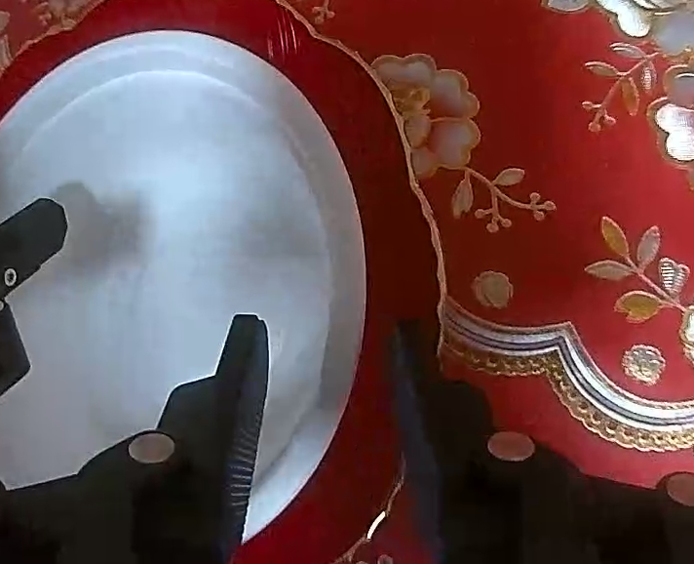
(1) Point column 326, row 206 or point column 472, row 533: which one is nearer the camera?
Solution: point column 472, row 533
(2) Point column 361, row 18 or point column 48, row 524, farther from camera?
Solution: point column 361, row 18
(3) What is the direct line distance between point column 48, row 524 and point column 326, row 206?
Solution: 0.092 meters
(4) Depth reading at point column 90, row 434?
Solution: 0.171 meters
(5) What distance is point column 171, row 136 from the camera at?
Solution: 0.167 meters
